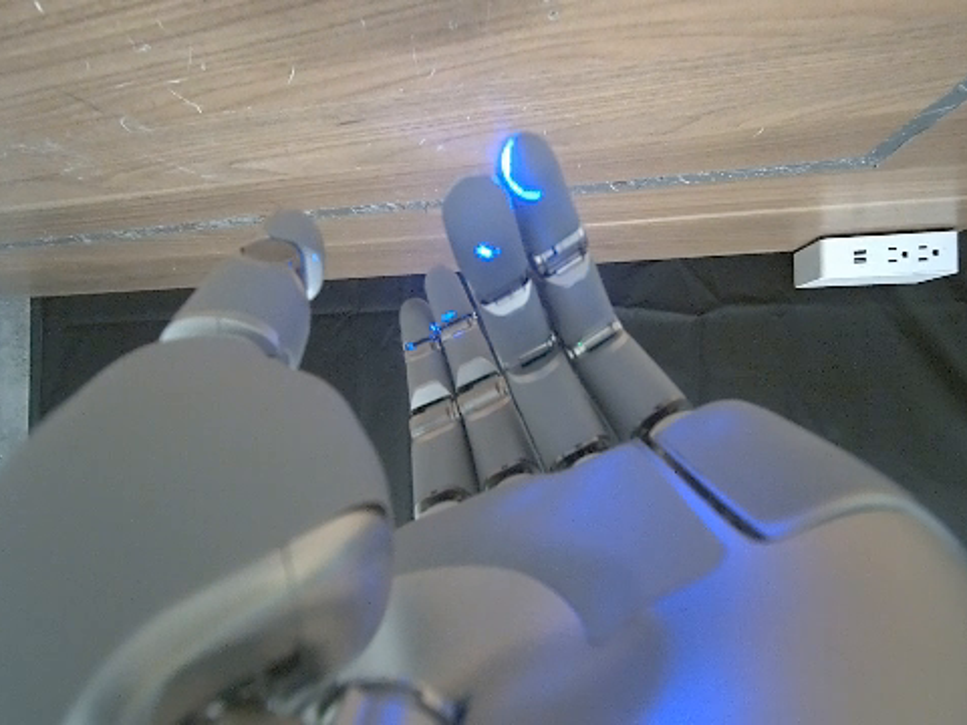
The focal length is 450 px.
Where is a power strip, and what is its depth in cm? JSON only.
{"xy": [909, 258], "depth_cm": 49.8}
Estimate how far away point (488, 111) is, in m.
0.26
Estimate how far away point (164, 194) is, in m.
0.37
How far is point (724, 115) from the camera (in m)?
0.27
